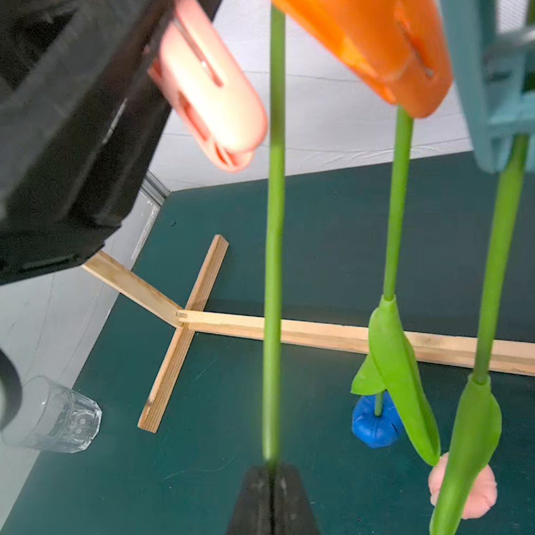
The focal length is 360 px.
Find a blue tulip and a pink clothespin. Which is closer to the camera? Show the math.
Blue tulip: pixel (372, 426), depth ≈ 32.3 cm
Pink clothespin: pixel (212, 99), depth ≈ 8.4 cm
Depths: 8.4 < 32.3
Closer to the camera: pink clothespin
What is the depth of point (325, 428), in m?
0.36
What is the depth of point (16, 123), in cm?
6.8
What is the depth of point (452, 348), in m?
0.30
